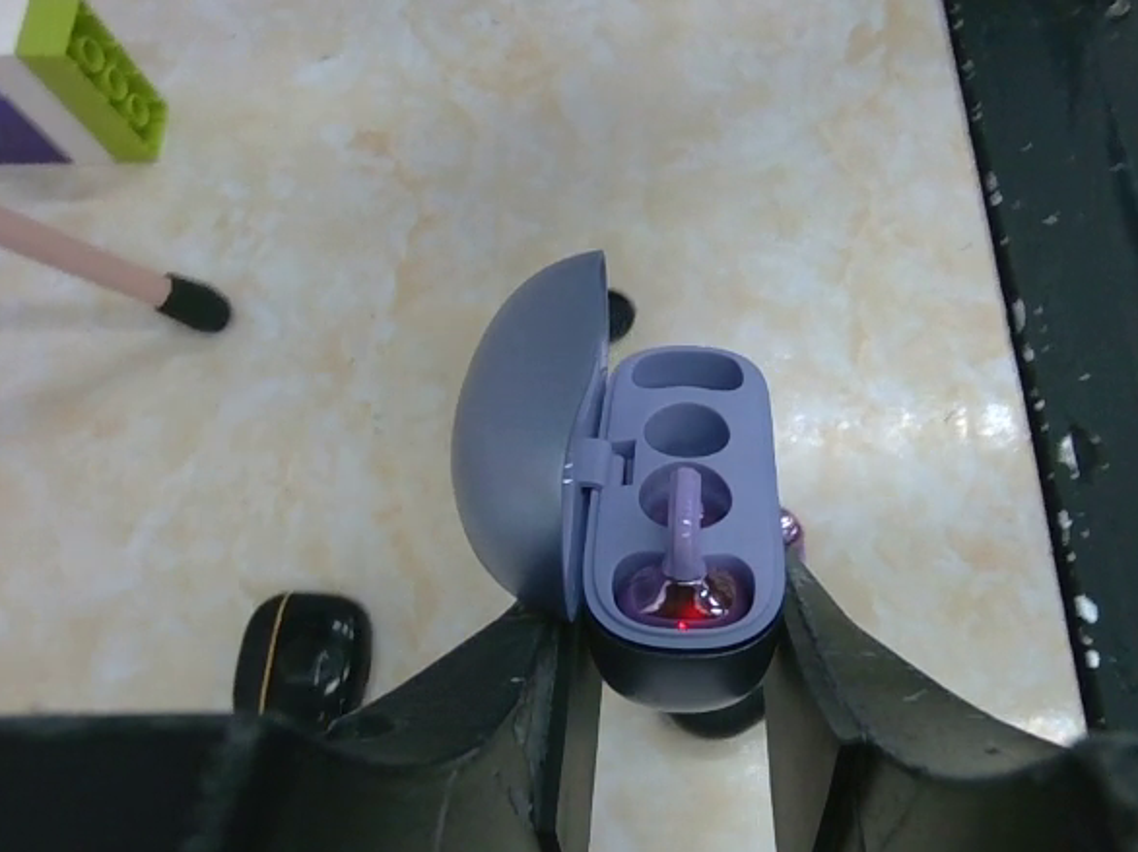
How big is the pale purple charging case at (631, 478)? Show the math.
Real size ~ 5.4 cm
Opposite edges: (480, 340), (777, 611)
Size in pixels = sqrt((777 - 480)**2 + (611 - 340)**2) = 402 px
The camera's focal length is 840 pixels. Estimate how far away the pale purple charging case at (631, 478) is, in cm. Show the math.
Distance = focal length * real size / size in pixels = 840 * 5.4 / 402 = 11.3 cm
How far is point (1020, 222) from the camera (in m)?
0.37
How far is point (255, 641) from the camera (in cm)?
29.0
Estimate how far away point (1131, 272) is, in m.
0.36
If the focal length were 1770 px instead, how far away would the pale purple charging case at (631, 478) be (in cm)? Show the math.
Distance = focal length * real size / size in pixels = 1770 * 5.4 / 402 = 23.8 cm
